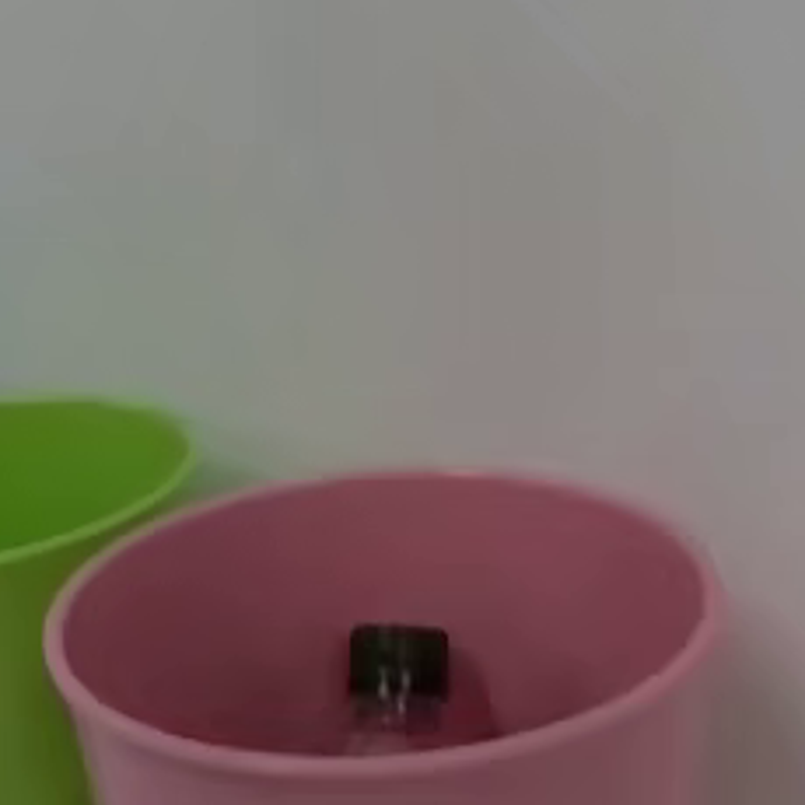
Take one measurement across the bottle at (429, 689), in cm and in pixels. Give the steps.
Actual span ~ 4.1 cm
Edges: (348, 689), (484, 689)
Apparent span = 484 - 348 = 136 px
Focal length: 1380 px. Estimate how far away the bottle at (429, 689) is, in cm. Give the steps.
Depth = focal length * actual span / apparent span = 1380 * 4.1 / 136 = 41.6 cm
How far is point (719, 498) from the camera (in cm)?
38.9
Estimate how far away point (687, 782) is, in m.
0.323
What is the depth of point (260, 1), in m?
0.418
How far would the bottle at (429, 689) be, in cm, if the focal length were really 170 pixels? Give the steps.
Depth = focal length * actual span / apparent span = 170 * 4.1 / 136 = 5.1 cm
